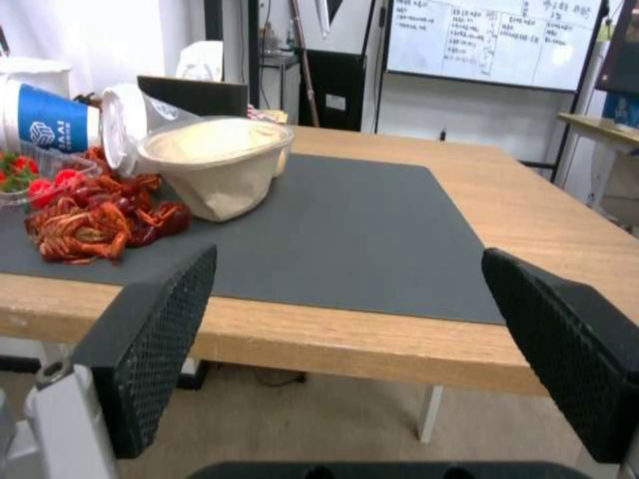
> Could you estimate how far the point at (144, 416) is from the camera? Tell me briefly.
The point at (144, 416) is at a depth of 76 mm.
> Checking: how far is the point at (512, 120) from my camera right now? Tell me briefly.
Looking through the camera, the point at (512, 120) is about 2836 mm away.
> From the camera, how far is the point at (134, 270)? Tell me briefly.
The distance between the lens and the point at (134, 270) is 282 mm.
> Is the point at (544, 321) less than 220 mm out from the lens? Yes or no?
Yes.
